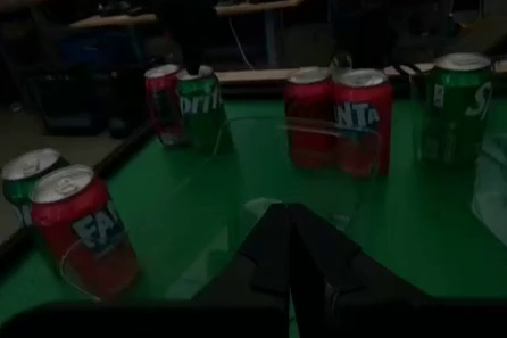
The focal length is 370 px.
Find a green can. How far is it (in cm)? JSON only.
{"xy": [458, 84], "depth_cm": 40.2}
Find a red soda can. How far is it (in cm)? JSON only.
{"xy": [309, 85], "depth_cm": 44.3}
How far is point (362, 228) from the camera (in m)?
0.39
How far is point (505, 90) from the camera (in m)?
0.61
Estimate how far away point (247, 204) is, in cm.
45.6
